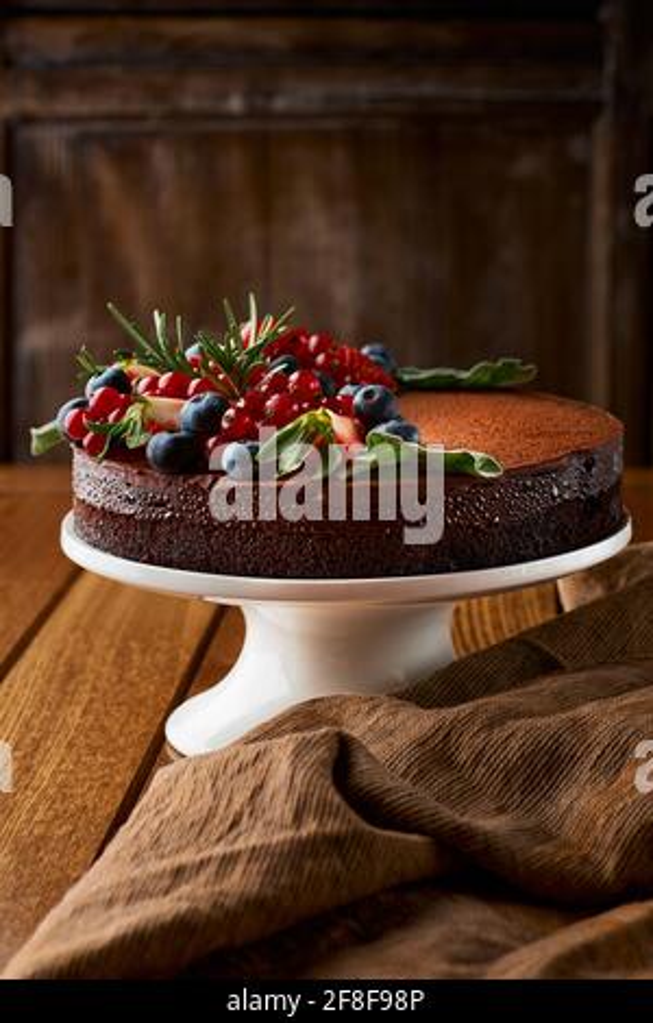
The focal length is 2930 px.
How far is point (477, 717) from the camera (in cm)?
96.7
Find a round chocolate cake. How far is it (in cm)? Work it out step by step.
Position in the image: (475, 512)
Edges: (79, 534), (619, 473)
Size in pixels = sqrt((619 - 79)^2 + (534 - 473)^2) = 543 px
Physical size ≈ 19.1 cm
Distance from the camera = focal length * physical size / size in pixels = 2930 * 19.1 / 543 = 103.1 cm
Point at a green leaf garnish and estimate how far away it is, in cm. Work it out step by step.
Position in the image: (423, 453)
Edges: (366, 442), (501, 469)
Size in pixels = sqrt((501 - 366)^2 + (469 - 442)^2) = 138 px
Physical size ≈ 4.7 cm
Distance from the camera = focal length * physical size / size in pixels = 2930 * 4.7 / 138 = 99.8 cm
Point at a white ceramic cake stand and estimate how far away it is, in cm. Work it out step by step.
Position in the image: (323, 632)
Edges: (70, 558), (627, 540)
Size in pixels = sqrt((627 - 70)^2 + (558 - 540)^2) = 557 px
Physical size ≈ 20.2 cm
Distance from the camera = focal length * physical size / size in pixels = 2930 * 20.2 / 557 = 106.3 cm
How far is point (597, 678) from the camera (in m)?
1.037
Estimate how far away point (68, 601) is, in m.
1.221
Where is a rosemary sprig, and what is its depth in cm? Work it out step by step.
Position in the image: (212, 347)
Edges: (88, 362), (286, 329)
Size in pixels = sqrt((286 - 88)^2 + (362 - 329)^2) = 201 px
Physical size ≈ 7.3 cm
Distance from the camera = focal length * physical size / size in pixels = 2930 * 7.3 / 201 = 106.4 cm
